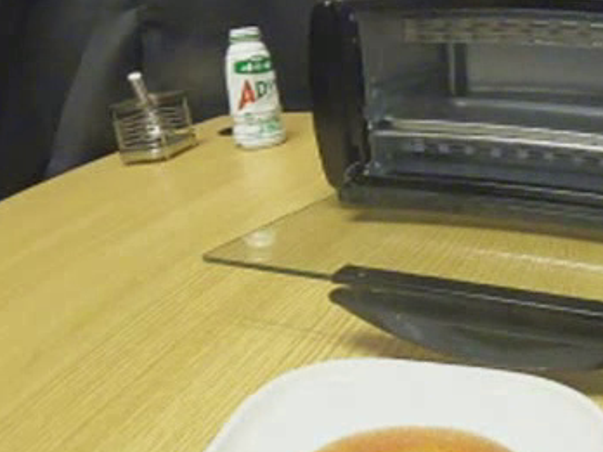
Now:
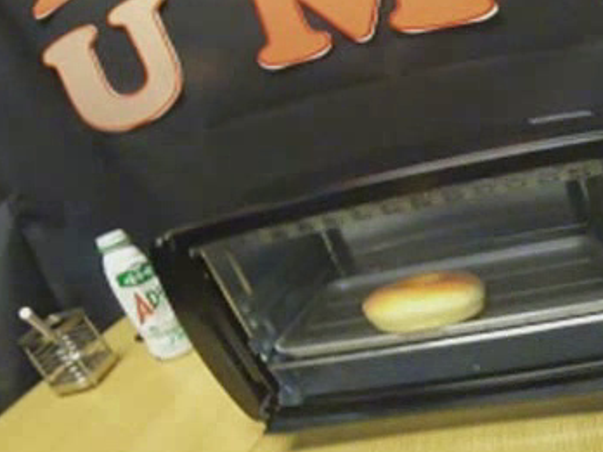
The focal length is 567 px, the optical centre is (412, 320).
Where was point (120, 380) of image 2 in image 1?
[193, 158]
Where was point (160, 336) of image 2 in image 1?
[252, 124]
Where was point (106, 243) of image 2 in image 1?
[238, 35]
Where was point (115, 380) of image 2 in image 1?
[188, 158]
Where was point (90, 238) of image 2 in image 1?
[209, 44]
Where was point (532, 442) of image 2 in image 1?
[594, 263]
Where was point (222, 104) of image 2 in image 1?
out of view
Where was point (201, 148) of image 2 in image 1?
out of view
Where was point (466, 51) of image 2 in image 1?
out of view
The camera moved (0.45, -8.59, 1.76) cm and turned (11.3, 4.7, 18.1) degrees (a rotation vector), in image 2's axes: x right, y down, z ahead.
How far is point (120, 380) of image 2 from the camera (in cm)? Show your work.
Same point in image 1: (193, 158)
Lens distortion: too large to triangulate
Depth ~ 64.0 cm
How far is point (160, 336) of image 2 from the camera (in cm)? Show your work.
Same point in image 1: (252, 124)
Lens distortion: too large to triangulate
Depth ~ 64.5 cm
